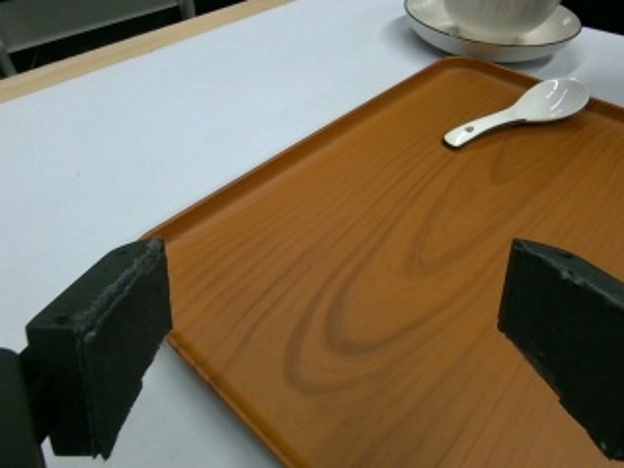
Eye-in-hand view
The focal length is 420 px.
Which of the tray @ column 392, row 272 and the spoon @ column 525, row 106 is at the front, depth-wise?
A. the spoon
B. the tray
B.
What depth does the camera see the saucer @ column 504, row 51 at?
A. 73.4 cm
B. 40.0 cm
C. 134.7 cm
B.
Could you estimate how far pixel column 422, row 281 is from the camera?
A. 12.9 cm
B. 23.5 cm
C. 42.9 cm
B.
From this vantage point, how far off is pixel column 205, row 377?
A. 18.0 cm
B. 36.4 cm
A.
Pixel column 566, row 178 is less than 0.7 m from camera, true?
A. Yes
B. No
A.
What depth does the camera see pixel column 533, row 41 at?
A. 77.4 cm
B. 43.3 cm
B.
